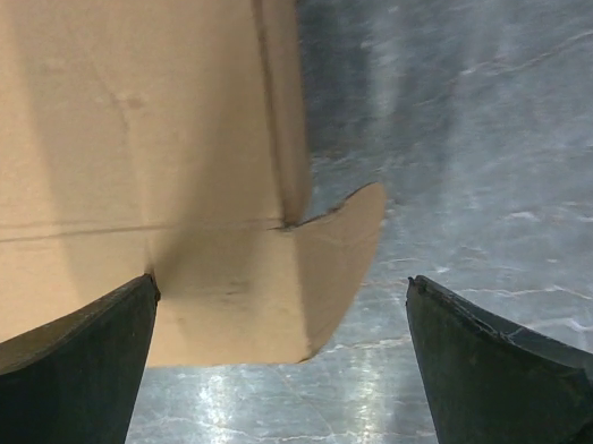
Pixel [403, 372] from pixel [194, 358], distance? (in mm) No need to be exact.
131
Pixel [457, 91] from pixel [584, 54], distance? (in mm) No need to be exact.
46
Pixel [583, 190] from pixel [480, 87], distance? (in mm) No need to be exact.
65
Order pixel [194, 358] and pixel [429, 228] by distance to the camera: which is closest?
pixel [194, 358]
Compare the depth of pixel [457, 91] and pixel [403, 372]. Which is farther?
pixel [403, 372]
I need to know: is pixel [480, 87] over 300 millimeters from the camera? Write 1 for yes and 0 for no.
0
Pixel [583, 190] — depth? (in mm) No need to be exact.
192
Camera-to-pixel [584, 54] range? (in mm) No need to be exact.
171
